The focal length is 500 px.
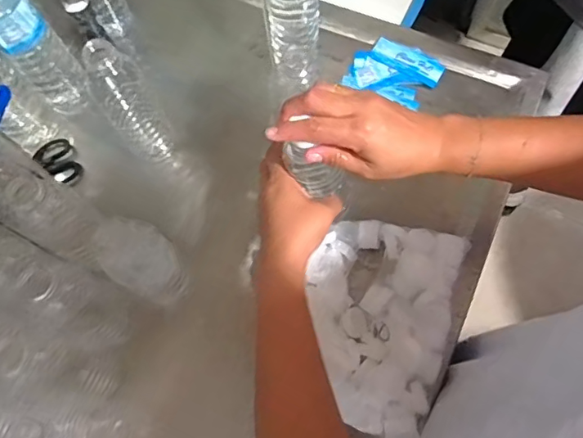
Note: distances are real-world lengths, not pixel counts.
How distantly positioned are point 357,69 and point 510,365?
424 millimetres

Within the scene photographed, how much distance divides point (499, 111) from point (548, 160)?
0.232 m

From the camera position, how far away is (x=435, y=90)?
633 mm

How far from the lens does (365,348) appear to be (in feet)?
1.643

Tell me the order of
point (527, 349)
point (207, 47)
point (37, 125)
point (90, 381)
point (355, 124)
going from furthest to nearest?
point (207, 47) → point (37, 125) → point (90, 381) → point (355, 124) → point (527, 349)

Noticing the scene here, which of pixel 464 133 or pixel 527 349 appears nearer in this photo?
pixel 527 349

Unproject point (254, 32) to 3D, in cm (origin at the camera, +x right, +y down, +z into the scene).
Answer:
(-4.9, -25.2, 68.6)

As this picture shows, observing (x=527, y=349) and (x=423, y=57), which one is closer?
(x=527, y=349)

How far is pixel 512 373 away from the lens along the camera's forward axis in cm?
33.6

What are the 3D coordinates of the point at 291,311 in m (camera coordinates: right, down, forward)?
(0.000, 0.077, 0.411)

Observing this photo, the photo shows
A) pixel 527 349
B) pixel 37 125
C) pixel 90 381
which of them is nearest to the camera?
pixel 527 349

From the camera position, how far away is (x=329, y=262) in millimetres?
529

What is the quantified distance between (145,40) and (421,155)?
44.9cm

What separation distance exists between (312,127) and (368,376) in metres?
0.245

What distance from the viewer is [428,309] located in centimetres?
50.4

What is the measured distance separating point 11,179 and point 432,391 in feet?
1.479

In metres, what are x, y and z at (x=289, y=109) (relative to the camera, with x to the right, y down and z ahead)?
(-0.002, -0.093, 0.429)

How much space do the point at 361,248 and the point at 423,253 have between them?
0.069 meters

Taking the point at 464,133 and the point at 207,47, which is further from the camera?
the point at 207,47

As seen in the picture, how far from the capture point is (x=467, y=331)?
4.714 feet

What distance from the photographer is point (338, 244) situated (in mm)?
544

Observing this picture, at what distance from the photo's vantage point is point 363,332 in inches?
20.47

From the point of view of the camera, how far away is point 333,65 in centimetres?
65.8
